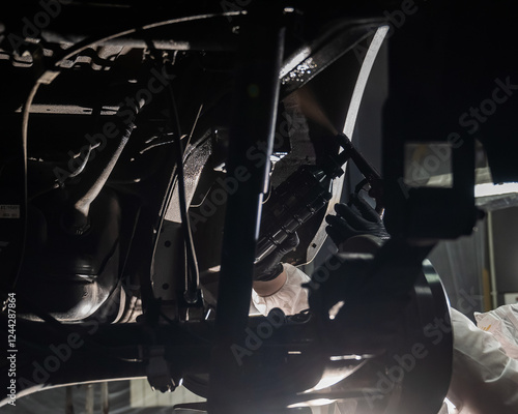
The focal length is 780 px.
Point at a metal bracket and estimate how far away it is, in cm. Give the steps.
Location: (160, 371)
Opposite edges: (153, 347), (164, 391)
Apparent size = √((164 - 153)² + (391 - 347)²) = 45 px
True size ≈ 6.9 cm
Depth = focal length · true size / apparent size = 780 · 6.9 / 45 = 119.6 cm
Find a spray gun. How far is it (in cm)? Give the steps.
Location: (310, 196)
Opposite edges: (256, 247), (363, 156)
Apparent size = √((363 - 256)² + (247 - 156)²) = 140 px
True size ≈ 28.3 cm
Depth = focal length · true size / apparent size = 780 · 28.3 / 140 = 157.7 cm
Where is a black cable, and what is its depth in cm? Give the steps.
Location: (181, 195)
Opposite edges: (148, 39), (194, 302)
Apparent size = √((194 - 148)² + (302 - 39)²) = 267 px
True size ≈ 44.3 cm
Depth = focal length · true size / apparent size = 780 · 44.3 / 267 = 129.4 cm
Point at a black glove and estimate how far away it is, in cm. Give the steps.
Location: (354, 222)
Opposite edges: (325, 220), (382, 220)
Apparent size = 382 - 325 = 57 px
True size ≈ 10.9 cm
Depth = focal length · true size / apparent size = 780 · 10.9 / 57 = 149.2 cm
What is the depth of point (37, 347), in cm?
120.8
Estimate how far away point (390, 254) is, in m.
1.133
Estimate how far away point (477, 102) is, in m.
1.160
